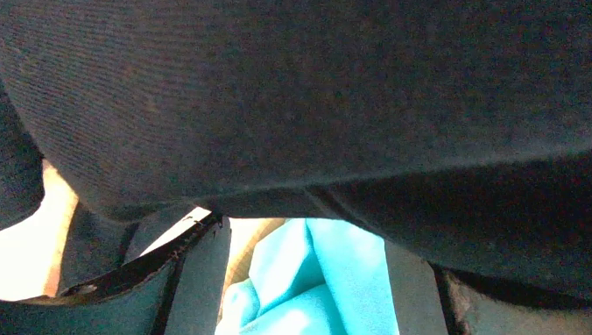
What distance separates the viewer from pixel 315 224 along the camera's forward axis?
0.22m

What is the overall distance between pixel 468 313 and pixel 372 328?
0.432ft

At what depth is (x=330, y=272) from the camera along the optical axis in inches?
8.58

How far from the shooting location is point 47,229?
0.16 m

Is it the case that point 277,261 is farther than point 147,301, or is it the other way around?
point 277,261

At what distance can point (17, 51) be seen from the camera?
0.253 feet

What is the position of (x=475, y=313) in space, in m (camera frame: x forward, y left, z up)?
(0.070, -0.034, -0.028)

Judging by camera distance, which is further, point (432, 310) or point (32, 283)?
point (32, 283)

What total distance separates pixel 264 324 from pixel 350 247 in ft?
0.20

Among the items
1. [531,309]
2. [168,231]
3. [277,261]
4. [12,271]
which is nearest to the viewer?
[531,309]

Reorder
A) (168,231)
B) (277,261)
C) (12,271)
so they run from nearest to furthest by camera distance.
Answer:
(12,271) < (168,231) < (277,261)

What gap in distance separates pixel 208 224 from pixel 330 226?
0.11 m

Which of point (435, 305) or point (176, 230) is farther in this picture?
point (176, 230)

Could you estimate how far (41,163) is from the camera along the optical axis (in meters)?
0.15

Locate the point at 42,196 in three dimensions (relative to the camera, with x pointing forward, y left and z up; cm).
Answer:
(14.6, 9.7, -1.1)

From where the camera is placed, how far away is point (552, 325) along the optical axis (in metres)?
0.05

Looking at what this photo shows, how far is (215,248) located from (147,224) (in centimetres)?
6.6

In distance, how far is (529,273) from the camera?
6.7cm

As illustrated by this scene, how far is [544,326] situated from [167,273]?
0.07 m

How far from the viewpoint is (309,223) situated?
223mm

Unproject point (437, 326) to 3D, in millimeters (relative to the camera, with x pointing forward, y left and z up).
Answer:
(89, -34, -38)

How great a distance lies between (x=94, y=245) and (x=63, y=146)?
0.10 metres

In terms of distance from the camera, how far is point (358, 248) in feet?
0.69
